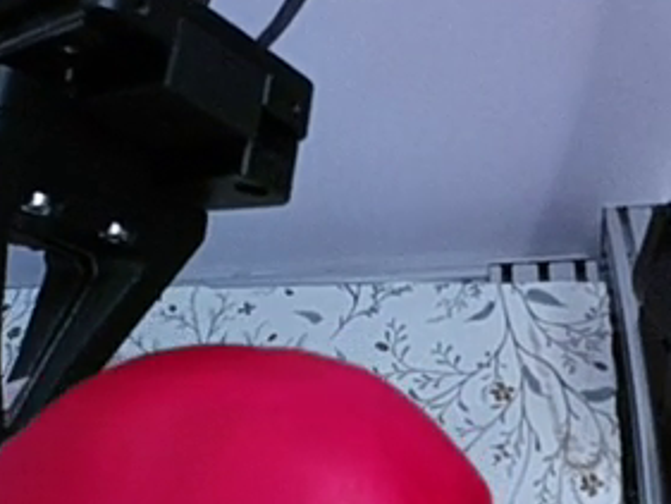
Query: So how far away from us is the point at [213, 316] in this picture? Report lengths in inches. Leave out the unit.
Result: 24.9
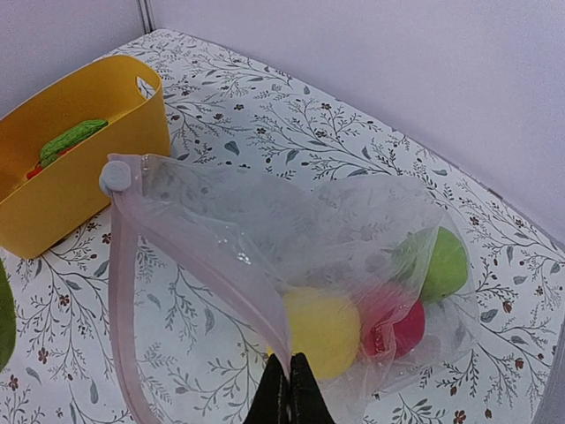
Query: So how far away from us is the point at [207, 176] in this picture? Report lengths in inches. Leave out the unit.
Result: 15.4
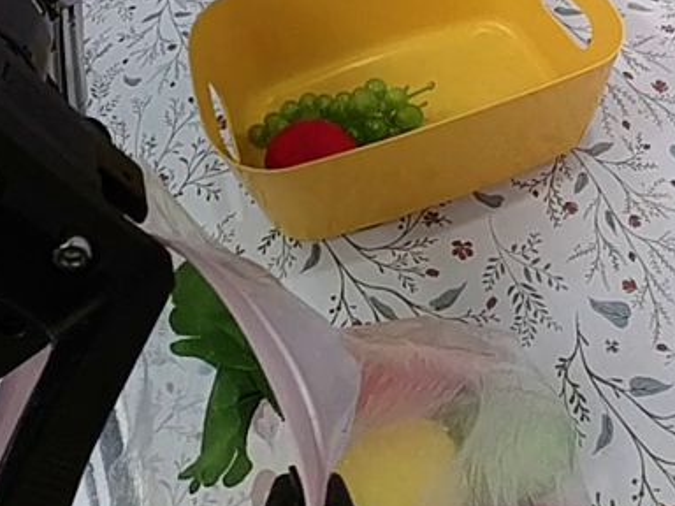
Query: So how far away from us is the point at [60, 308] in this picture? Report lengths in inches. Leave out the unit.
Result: 3.6
